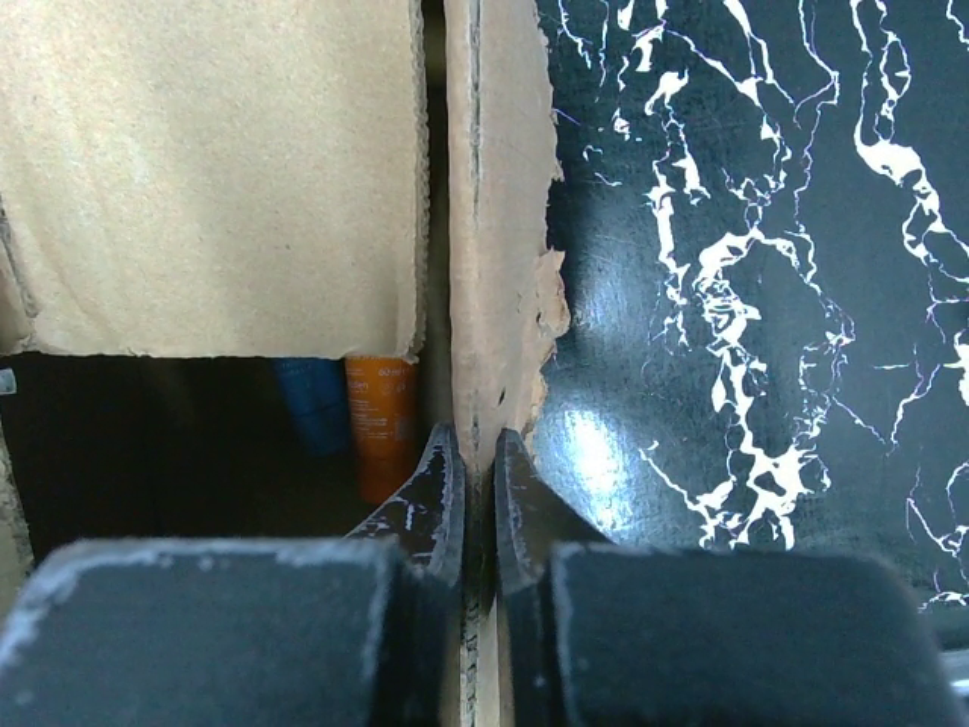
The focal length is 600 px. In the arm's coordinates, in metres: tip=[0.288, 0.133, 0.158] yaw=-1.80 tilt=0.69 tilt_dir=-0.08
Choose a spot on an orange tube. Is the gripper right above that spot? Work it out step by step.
Orange tube: at (382, 385)
Spot straight below the gripper: (483, 447)
Gap right in the image ~ -0.059 m
Gap up in the image ~ -0.009 m (measured in the arm's xy plane; from this camera angle, the point appears above the landing spot)
Image right, in the arm's axes = (cos(yaw), sin(yaw)) = (cos(-1.80), sin(-1.80)) = (-0.227, -0.974)
Image up, in the arm's axes = (-sin(yaw), cos(yaw)) = (0.974, -0.227)
Move = gap right * image right + gap up * image up = -0.059 * (-0.227, -0.974) + (-0.009) * (0.974, -0.227) = (0.005, 0.060) m
Target = tip + move = (0.288, 0.133) + (0.005, 0.060) = (0.293, 0.193) m
Length of the move = sqrt(0.005**2 + 0.060**2) = 0.060 m
Lined up (within 0.02 m)? 0.060 >= 0.02, so no
